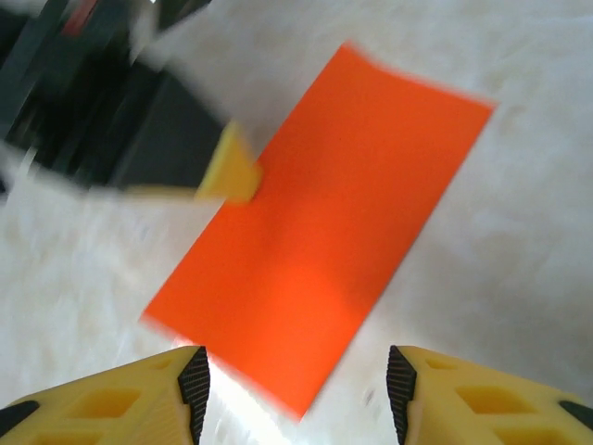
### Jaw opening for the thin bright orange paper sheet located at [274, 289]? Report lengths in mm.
Just about 93 millimetres.

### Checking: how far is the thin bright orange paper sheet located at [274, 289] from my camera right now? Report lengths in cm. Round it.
Roughly 20 centimetres.

